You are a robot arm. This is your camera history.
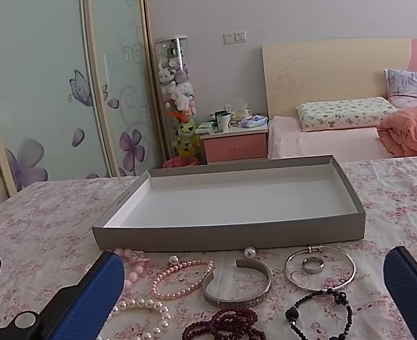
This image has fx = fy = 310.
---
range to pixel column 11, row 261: 37.9 centimetres.
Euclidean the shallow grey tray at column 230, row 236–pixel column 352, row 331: 16.9 centimetres.
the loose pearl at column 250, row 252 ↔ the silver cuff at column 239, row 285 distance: 4.8 centimetres.
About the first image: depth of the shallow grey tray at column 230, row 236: 33.8 centimetres.
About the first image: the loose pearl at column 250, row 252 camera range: 32.6 centimetres.
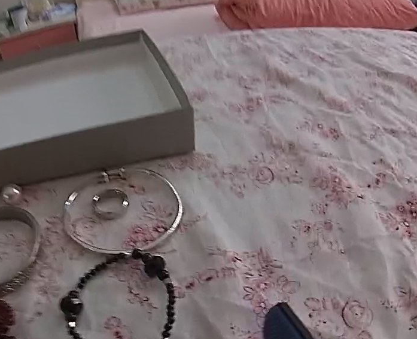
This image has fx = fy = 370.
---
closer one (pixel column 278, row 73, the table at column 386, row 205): The table at column 386, row 205.
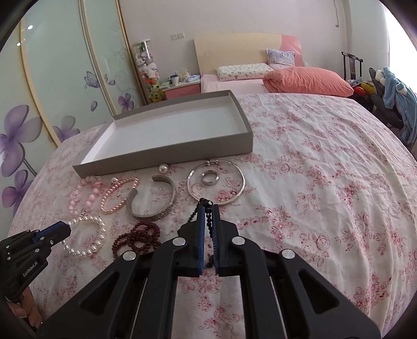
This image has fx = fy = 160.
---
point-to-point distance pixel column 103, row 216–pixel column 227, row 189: 17.2 centimetres.
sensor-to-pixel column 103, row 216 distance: 18.1 centimetres.
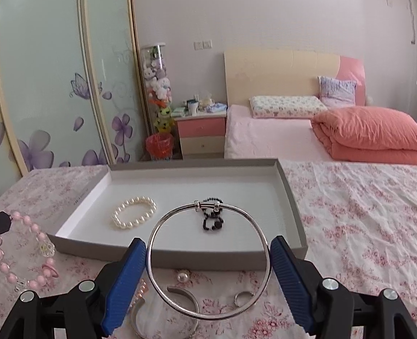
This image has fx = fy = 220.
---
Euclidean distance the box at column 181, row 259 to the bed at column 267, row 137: 128.8 centimetres.
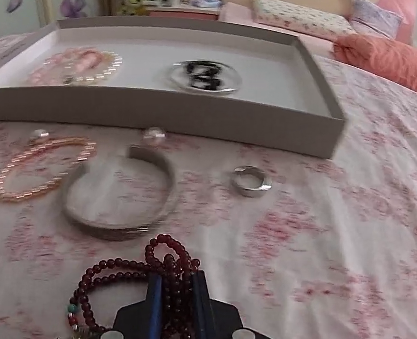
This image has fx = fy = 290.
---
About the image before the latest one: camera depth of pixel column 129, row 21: 182.1 centimetres.
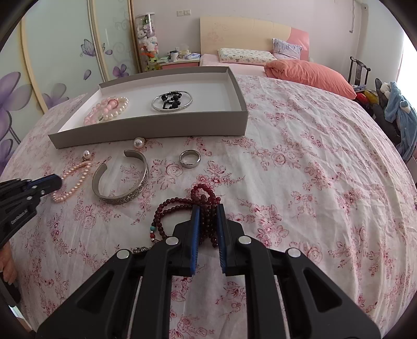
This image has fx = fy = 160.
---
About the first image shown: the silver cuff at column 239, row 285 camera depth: 28.8 centimetres.
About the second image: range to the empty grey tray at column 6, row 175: 22.2 centimetres.
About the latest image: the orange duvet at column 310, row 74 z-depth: 81.0 centimetres.
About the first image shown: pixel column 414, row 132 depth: 105.5 centimetres.
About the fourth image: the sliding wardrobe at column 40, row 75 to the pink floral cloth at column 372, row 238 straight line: 147.8 centimetres.
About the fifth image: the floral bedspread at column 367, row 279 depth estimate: 13.7 centimetres.
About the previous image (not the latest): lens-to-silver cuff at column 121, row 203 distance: 15.6 centimetres.
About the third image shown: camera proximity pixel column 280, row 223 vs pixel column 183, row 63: Pixel column 280, row 223.
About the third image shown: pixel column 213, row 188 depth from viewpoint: 19.1 centimetres.
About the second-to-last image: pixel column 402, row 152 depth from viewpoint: 23.7 centimetres.
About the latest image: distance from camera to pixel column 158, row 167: 16.4 centimetres.
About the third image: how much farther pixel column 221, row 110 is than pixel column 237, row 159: 11.8 centimetres.
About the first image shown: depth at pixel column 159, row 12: 230.7 centimetres.
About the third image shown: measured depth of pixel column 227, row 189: 18.6 centimetres.
